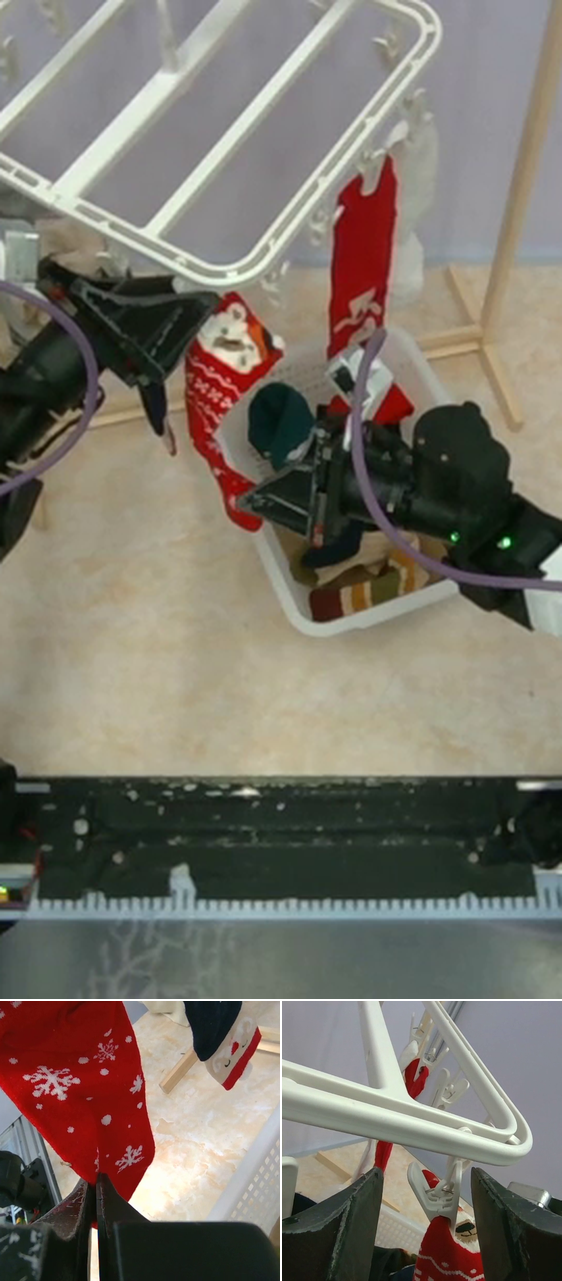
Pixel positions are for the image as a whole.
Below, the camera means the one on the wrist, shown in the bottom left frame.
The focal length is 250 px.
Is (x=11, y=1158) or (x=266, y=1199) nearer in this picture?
(x=266, y=1199)

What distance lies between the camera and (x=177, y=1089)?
0.484 meters

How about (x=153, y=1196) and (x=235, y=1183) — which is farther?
(x=153, y=1196)

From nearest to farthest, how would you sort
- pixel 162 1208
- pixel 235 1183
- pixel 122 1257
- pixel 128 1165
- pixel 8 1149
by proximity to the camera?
1. pixel 122 1257
2. pixel 128 1165
3. pixel 235 1183
4. pixel 162 1208
5. pixel 8 1149

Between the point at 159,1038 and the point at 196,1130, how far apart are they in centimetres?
26.6

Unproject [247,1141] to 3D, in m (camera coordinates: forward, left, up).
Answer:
(0.380, -0.150, -0.001)

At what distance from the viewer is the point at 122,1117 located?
14.7 centimetres

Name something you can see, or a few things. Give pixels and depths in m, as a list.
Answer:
- red snowflake sock [78, 1089]: 0.124 m

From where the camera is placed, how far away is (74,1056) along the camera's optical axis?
0.122m

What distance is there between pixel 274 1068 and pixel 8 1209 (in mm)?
591

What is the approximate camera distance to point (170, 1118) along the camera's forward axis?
461 mm

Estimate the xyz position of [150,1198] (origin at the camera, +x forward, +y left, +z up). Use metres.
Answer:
(0.405, -0.015, -0.091)

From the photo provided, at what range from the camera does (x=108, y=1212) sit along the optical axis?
0.086 meters

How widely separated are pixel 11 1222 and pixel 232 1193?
1.589ft

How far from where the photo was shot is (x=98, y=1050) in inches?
5.04

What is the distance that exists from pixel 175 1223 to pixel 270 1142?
0.255m

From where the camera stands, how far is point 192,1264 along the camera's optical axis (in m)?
0.032

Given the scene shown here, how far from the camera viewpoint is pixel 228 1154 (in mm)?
383
